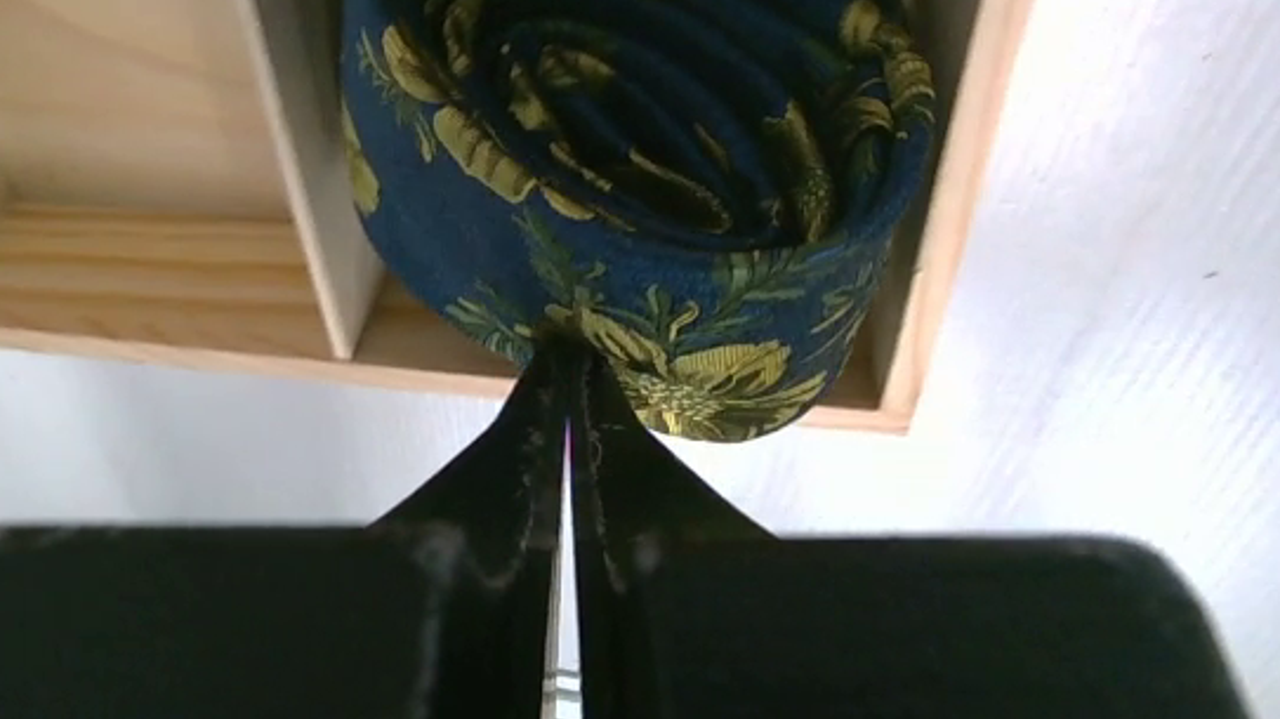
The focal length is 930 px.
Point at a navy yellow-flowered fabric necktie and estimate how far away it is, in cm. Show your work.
Location: (635, 76)
Edges: (346, 129), (931, 136)
Apparent size = sqrt((931 - 346)^2 + (136 - 129)^2) = 585 px
Physical size: about 8.7 cm
Depth = focal length * physical size / apparent size = 930 * 8.7 / 585 = 13.8 cm
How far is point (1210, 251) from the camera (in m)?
0.198
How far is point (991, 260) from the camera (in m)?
0.208
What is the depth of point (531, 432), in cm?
10.7
